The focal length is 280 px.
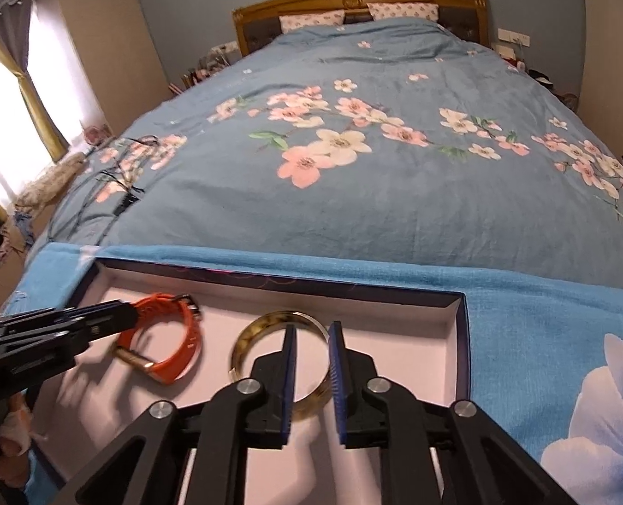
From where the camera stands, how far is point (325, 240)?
33.1cm

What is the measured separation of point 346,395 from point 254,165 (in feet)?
1.223

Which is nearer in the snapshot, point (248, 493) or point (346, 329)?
point (248, 493)

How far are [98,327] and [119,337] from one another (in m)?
0.030

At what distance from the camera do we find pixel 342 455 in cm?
11.2

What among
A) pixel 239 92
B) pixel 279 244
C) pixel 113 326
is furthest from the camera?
pixel 239 92

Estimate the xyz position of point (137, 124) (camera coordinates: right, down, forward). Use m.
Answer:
(-0.729, -0.546, 0.943)

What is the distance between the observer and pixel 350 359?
9.3 centimetres

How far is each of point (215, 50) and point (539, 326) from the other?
2608 mm

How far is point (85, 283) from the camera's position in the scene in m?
0.200

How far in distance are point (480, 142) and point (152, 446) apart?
578 millimetres

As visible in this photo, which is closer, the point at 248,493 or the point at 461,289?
the point at 248,493

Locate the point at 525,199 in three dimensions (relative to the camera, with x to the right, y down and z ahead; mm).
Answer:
(296, -77, 304)

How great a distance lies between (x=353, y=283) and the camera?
5.71 inches

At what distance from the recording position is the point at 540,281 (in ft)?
0.460

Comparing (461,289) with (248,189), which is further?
(248,189)

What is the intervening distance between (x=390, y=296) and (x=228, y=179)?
326mm

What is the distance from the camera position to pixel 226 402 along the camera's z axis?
67mm

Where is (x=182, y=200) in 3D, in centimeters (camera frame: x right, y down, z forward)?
(-19.7, -8.2, 40.0)

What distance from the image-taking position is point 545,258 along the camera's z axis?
249 millimetres

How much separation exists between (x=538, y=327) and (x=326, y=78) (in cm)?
77.2

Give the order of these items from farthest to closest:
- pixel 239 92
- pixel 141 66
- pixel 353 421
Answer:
pixel 141 66 → pixel 239 92 → pixel 353 421

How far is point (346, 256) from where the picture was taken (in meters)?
0.323
